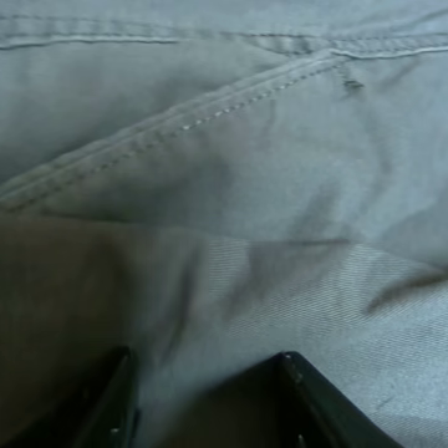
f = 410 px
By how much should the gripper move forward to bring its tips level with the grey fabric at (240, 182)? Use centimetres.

3.3 cm

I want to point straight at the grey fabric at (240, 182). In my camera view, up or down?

up

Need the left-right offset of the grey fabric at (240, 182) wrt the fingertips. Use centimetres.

0.9 cm right

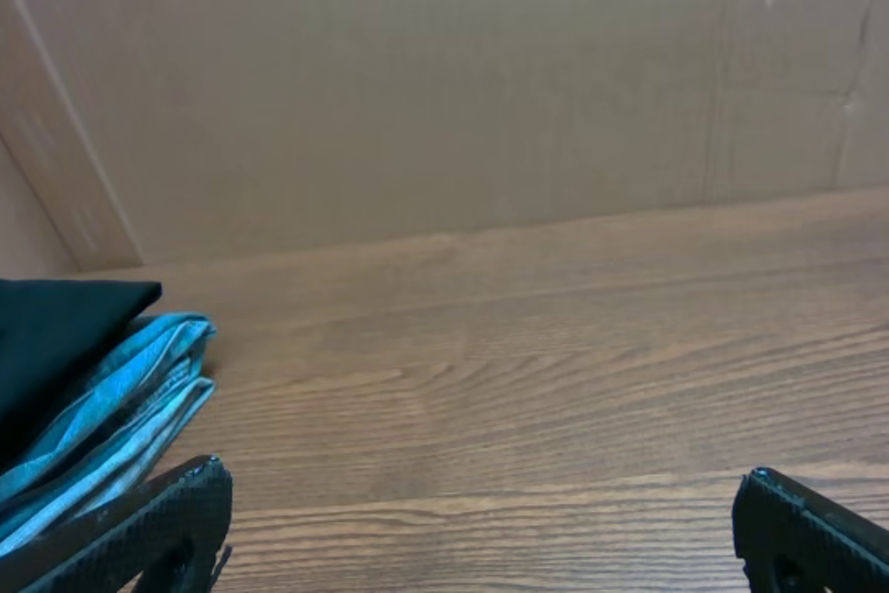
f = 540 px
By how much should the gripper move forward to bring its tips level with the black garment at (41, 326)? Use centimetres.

21.1 cm

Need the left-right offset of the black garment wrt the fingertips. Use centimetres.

27.2 cm left

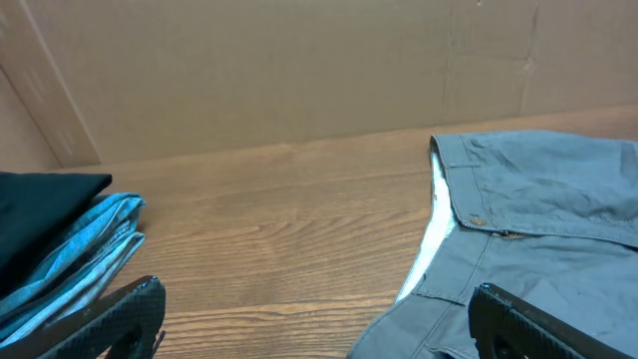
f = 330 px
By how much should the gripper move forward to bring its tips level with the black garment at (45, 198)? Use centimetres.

21.1 cm

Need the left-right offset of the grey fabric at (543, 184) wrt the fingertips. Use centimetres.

27.3 cm right

